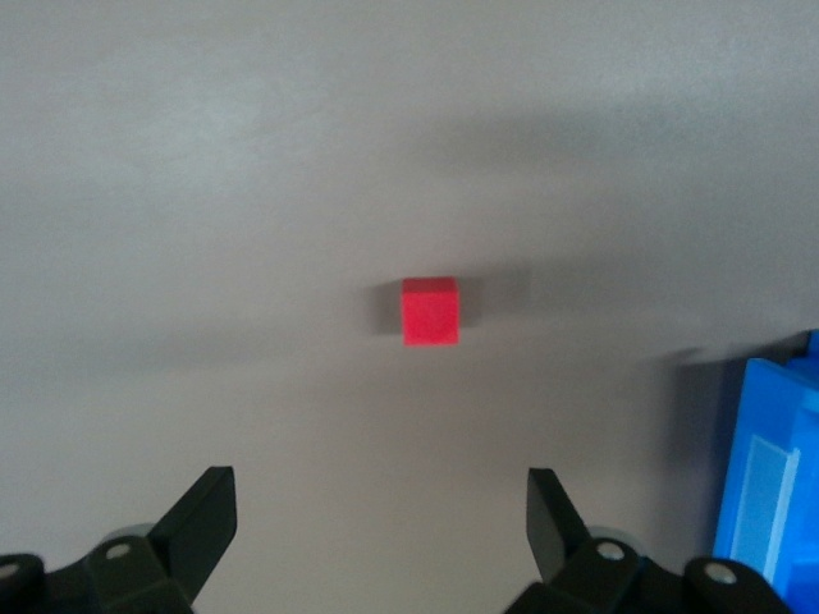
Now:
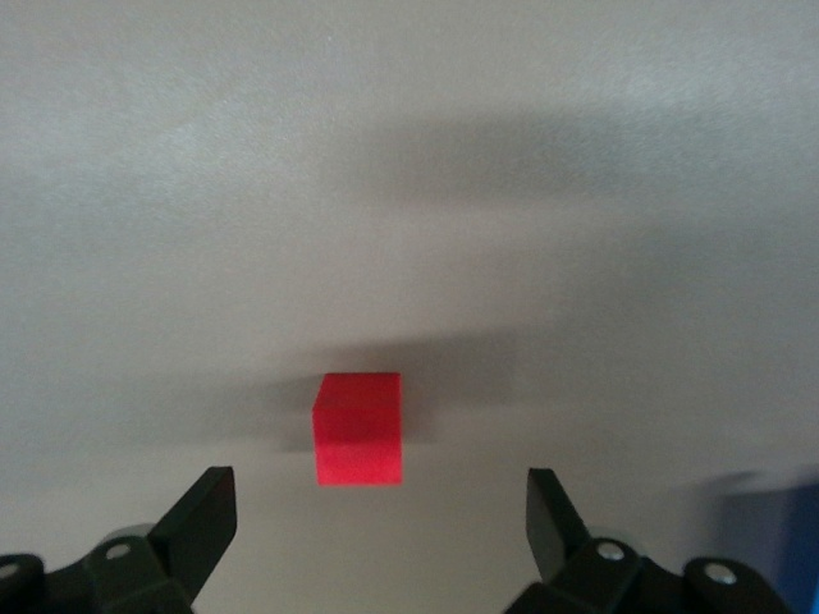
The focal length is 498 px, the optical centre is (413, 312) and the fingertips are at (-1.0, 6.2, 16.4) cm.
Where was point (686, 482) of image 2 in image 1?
[652, 357]
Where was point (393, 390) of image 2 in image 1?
[452, 286]
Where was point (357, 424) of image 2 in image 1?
[428, 306]
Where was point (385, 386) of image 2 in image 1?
[446, 285]
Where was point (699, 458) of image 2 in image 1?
[661, 339]
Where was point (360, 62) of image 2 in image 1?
[426, 71]
